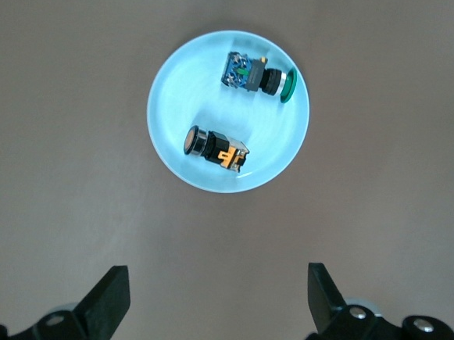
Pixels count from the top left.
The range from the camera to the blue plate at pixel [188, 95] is 34.2 cm.
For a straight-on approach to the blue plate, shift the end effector 4.7 cm to the left and 11.4 cm up.
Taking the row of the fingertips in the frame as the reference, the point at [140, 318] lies below it.
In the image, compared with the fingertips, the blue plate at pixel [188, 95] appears higher.
